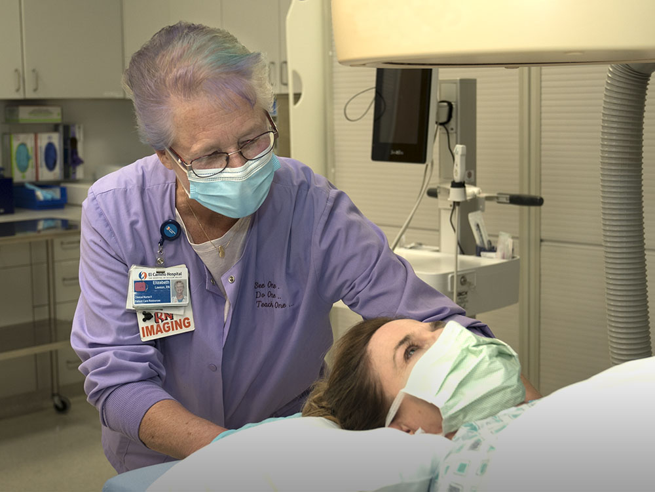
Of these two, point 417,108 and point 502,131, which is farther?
point 502,131

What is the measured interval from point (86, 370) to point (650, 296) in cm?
199

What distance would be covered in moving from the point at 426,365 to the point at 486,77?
2.06m

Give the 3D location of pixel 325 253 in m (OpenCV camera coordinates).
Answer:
(0.00, 0.01, 1.50)

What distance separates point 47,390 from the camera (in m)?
4.14

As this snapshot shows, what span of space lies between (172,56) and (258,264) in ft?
1.34

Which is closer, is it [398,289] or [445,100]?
[398,289]

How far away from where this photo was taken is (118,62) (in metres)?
4.39

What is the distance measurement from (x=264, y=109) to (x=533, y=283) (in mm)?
1819

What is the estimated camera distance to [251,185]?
1.40m

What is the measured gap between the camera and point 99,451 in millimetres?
3414

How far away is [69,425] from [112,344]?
257 centimetres

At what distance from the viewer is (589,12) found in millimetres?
742

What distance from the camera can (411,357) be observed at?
4.03ft

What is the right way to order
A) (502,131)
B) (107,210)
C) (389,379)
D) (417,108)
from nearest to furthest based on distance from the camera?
(389,379) < (107,210) < (417,108) < (502,131)

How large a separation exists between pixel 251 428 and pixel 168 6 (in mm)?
3850

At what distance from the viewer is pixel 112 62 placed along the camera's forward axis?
14.3 ft

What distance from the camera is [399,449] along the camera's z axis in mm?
957

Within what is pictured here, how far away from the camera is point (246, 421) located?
1.54m

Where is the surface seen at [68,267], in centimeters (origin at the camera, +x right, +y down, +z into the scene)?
(-132, 11, 411)

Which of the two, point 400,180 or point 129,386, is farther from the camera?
point 400,180

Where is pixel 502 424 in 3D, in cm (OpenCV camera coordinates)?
(23, 23, 104)

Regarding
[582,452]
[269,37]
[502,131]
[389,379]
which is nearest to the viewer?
[582,452]
